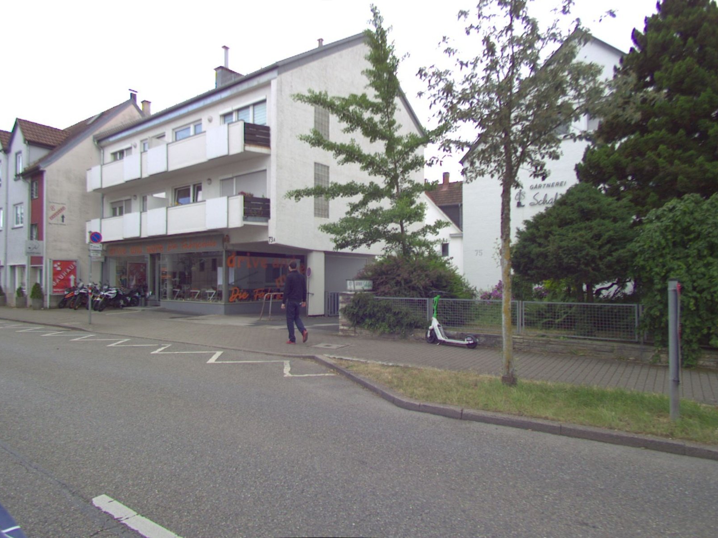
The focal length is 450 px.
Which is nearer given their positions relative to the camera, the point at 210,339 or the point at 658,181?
the point at 658,181

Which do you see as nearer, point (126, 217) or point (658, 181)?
point (658, 181)

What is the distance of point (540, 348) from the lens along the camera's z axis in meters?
8.90

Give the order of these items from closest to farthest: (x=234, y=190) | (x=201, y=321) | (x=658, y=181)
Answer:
(x=658, y=181) < (x=201, y=321) < (x=234, y=190)

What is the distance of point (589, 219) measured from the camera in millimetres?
8486

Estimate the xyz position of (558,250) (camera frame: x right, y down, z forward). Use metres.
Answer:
(3.66, -0.32, 8.50)

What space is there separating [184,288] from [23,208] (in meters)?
11.1

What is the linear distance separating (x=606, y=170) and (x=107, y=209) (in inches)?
952

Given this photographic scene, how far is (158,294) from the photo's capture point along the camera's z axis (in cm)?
2200

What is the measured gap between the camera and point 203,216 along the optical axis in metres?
17.4

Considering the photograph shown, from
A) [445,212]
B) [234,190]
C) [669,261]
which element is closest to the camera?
[669,261]

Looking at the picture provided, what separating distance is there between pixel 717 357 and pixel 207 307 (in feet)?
54.9

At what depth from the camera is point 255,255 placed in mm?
20292

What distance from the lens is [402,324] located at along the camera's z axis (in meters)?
10.7

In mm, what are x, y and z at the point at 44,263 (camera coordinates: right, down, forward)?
(-16514, -290, 22484)

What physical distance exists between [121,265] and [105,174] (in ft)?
17.2

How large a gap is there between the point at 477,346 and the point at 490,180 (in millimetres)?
11894

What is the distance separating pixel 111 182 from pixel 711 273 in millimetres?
23402

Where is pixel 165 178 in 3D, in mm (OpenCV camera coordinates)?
(-9158, -4176, 20626)

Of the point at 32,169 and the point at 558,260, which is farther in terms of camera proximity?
the point at 32,169

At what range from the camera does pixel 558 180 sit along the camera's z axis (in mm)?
18048

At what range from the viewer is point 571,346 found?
8.63m

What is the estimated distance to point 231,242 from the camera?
18.2 meters
